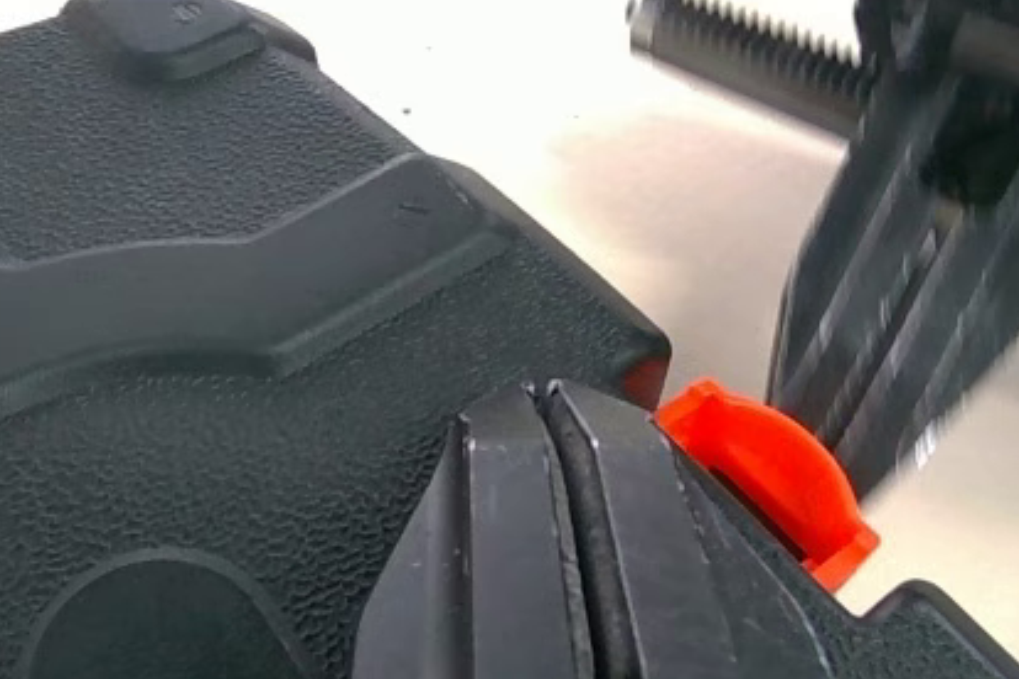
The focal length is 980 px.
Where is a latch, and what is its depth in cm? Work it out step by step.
Position in the image: (774, 485)
Edges: (688, 386), (865, 557)
Size in pixels = √((865 - 688)² + (557 - 386)²) = 246 px
Real size ≈ 2.6 cm
Distance from the camera = focal length · real size / size in pixels = 980 · 2.6 / 246 = 10.4 cm
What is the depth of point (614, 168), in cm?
20.2
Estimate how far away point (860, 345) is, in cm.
12.5
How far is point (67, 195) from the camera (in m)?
0.130
